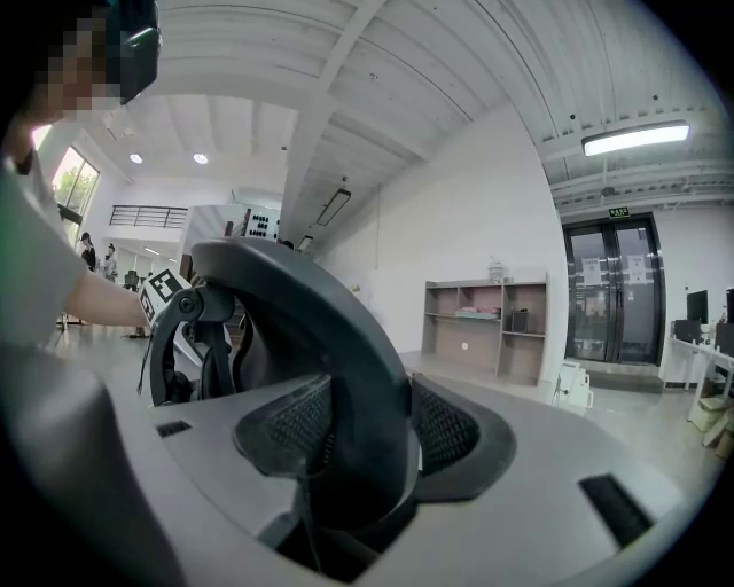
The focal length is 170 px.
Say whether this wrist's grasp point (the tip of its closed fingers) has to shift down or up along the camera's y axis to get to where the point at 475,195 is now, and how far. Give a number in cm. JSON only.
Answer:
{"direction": "up", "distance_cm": 79.6}

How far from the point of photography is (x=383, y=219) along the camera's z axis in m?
2.04

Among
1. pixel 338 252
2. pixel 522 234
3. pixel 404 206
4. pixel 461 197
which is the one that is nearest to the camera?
pixel 522 234

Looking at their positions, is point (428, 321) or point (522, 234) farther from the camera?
point (428, 321)

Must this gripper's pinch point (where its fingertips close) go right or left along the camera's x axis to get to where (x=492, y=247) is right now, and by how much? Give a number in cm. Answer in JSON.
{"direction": "right", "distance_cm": 85.7}

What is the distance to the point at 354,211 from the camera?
8.221 feet

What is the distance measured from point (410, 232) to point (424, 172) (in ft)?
2.31

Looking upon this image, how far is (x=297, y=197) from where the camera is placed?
2493 mm

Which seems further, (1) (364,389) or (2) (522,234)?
(2) (522,234)

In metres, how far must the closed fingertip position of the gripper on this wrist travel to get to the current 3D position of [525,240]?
1.32

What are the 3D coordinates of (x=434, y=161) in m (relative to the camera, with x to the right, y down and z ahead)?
(0.669, -1.372, 1.526)

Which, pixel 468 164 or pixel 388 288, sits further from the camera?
pixel 388 288

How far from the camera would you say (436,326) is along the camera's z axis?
52.38 inches

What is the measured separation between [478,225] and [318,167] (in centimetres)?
200.8

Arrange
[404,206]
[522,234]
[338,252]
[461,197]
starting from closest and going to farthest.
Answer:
[522,234]
[461,197]
[404,206]
[338,252]

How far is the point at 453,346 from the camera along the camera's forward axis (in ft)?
3.84

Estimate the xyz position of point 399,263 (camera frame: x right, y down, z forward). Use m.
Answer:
(0.303, -0.285, 1.799)

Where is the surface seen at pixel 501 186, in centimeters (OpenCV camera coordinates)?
(95.4, -75.8, 96.9)

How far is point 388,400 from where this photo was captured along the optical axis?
0.307ft

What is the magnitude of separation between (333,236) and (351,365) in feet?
10.05

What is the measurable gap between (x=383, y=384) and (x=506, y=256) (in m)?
1.28

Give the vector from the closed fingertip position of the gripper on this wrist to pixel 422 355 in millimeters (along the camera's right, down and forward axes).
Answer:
(423, 481, 1206)

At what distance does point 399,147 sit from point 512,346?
6.824ft

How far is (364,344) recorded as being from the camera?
94 millimetres

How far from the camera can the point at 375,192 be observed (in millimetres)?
2185

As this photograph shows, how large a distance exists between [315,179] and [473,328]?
257.1 centimetres

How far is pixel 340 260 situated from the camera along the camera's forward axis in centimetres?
268.8
